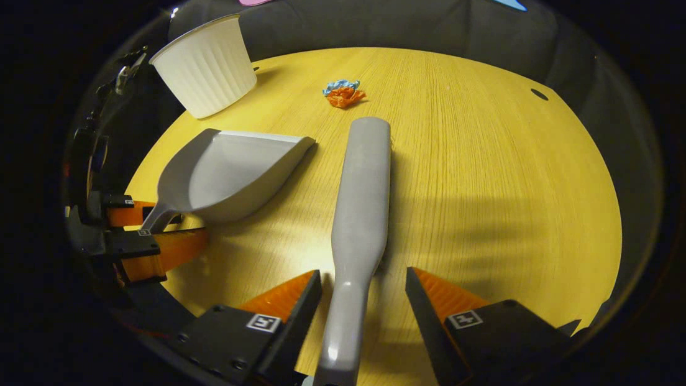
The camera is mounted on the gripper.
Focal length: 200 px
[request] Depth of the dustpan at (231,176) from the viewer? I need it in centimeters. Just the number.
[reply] 23.6
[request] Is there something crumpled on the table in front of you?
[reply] Yes, a small crumpled piece.
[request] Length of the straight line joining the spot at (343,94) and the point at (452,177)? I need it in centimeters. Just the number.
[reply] 19.6
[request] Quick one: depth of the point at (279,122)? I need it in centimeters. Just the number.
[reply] 27.8
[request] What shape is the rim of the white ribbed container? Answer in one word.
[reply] Round
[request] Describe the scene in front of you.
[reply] A yellow wood-grain table holds a grey dustpan, a long grey tool with a handle, a crumpled blue and orange wrapper and a white ribbed container. My gripper's black and orange fingers are on either side of the grey tool's handle, and another gripper is at the dustpan's handle on the left.
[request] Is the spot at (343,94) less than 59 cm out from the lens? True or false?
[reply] true
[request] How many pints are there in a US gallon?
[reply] Eight pints
